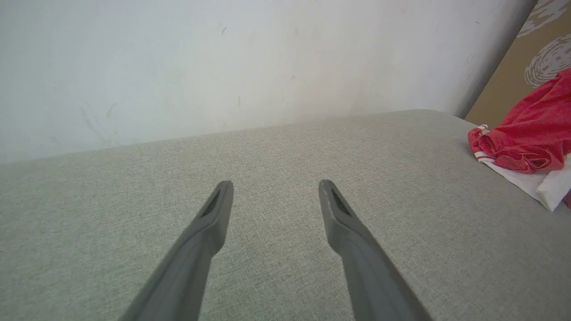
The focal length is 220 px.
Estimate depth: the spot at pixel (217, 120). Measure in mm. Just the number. 462
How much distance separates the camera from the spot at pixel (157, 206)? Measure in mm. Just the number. 191
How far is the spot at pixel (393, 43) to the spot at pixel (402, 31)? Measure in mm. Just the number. 35
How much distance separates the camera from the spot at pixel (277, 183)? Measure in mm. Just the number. 228
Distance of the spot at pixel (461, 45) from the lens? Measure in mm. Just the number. 710
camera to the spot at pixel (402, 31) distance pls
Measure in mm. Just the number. 561
